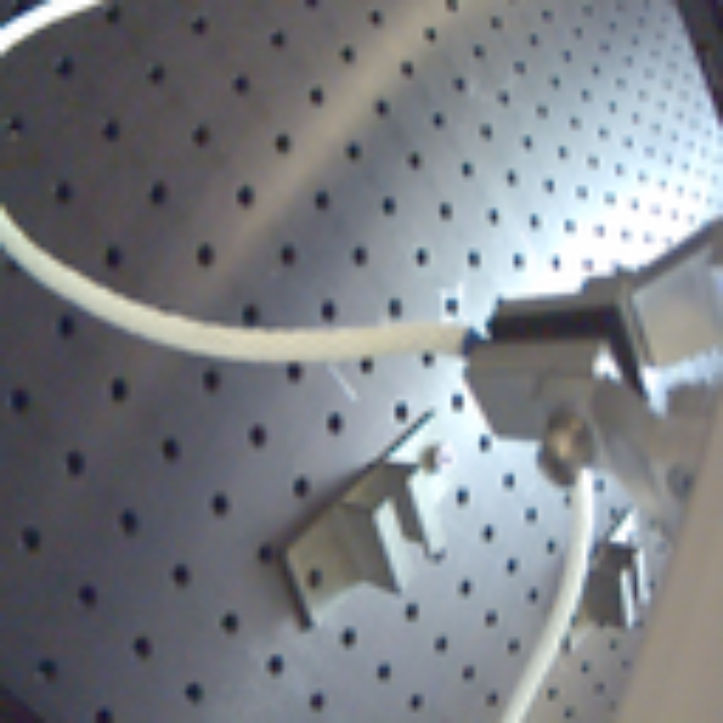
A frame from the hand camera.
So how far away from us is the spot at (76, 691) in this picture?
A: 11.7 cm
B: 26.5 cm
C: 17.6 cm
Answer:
C
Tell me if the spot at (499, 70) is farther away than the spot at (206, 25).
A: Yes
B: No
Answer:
A
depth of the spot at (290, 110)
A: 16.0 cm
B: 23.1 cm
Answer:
B
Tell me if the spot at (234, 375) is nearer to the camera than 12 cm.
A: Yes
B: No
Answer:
B
